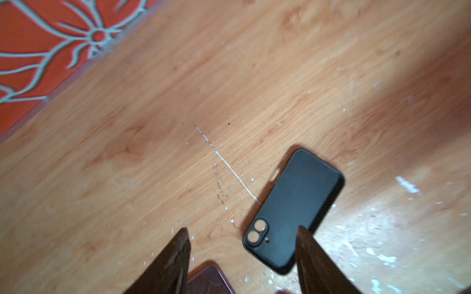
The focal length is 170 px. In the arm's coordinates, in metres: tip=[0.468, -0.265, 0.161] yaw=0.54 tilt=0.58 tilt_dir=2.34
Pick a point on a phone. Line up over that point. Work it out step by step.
Phone: pixel (309, 183)
Going straight down, the gripper lands at: (252, 190)
Offset right in the picture ≈ 0.077 m
Offset up in the picture ≈ 0.011 m
Picture right, in the arm's axes = (cos(yaw), sin(yaw)) = (cos(0.54), sin(0.54)) = (0.858, 0.514)
Picture up, in the arm's axes = (-sin(yaw), cos(yaw)) = (-0.514, 0.858)
Move = offset right × picture right + offset up × picture up = 0.077 × (0.858, 0.514) + 0.011 × (-0.514, 0.858) = (0.060, 0.049) m
New position = tip + move = (0.468, -0.265) + (0.060, 0.049) = (0.528, -0.216) m
Length of the move = √(0.060² + 0.049²) = 0.077 m
Already lined up (within 0.02 m)? 0.077 ≥ 0.02, so no
